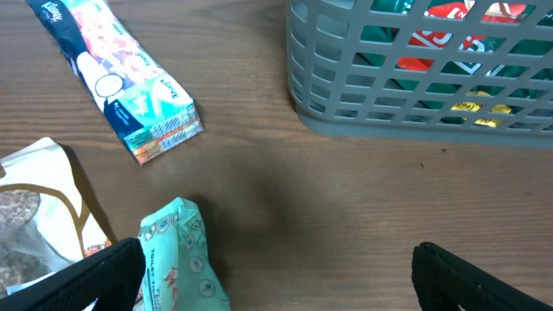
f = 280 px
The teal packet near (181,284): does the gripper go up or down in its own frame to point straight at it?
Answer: Down.
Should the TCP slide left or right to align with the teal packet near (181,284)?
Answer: Left.
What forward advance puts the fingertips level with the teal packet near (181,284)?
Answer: 5.8 cm.
